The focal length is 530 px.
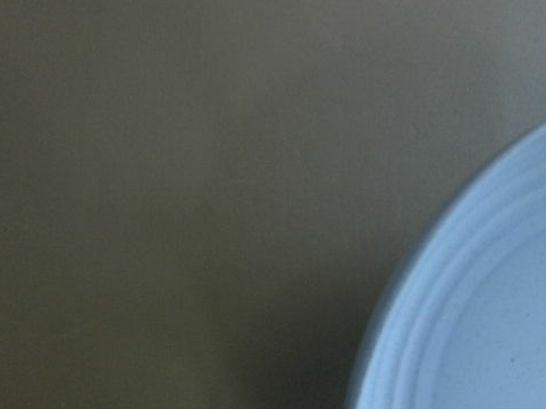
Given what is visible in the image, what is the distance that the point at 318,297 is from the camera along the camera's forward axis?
22.8cm

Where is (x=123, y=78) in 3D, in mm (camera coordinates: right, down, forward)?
(-61, -52, 219)

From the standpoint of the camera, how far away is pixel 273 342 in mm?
225

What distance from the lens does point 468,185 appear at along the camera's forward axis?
0.169 meters

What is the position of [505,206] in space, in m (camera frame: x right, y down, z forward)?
(0.080, 0.001, 0.177)

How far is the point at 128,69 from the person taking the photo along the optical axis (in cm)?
22.0

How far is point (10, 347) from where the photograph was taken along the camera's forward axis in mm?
210

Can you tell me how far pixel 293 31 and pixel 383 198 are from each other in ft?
0.276

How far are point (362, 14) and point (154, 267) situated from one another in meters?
0.144

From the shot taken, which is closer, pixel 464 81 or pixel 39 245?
pixel 39 245

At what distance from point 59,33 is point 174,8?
0.153ft

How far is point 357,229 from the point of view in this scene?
0.231 m

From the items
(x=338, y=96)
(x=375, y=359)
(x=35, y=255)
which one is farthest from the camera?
(x=338, y=96)

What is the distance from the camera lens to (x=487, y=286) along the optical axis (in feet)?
0.602

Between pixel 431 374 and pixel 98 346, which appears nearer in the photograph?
pixel 431 374

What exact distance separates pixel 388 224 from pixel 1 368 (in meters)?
0.167

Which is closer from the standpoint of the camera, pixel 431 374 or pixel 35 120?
pixel 431 374

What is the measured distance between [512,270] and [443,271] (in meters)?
0.032

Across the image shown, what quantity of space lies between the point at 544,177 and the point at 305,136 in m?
0.097

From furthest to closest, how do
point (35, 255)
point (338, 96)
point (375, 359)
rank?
point (338, 96) → point (35, 255) → point (375, 359)

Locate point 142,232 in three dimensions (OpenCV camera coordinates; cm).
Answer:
(-5.3, 1.2, 21.9)

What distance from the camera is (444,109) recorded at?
0.790ft

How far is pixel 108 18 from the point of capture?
8.62 inches
